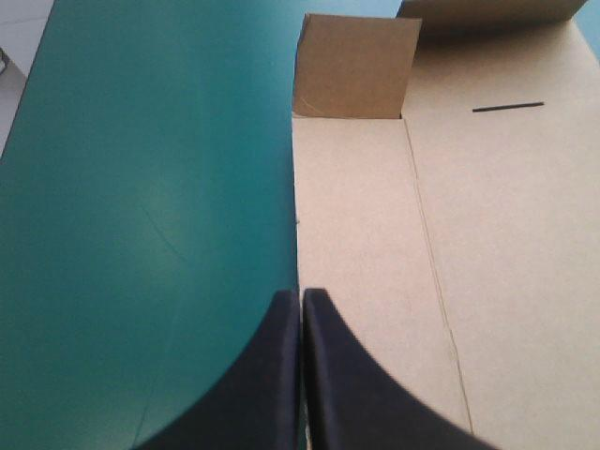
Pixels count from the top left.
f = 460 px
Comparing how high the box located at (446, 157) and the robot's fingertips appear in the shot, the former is higher.
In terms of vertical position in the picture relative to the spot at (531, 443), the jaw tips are further up.
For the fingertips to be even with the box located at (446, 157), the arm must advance 27.1 cm.
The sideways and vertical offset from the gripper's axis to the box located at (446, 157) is 12.5 cm right and 2.9 cm down.
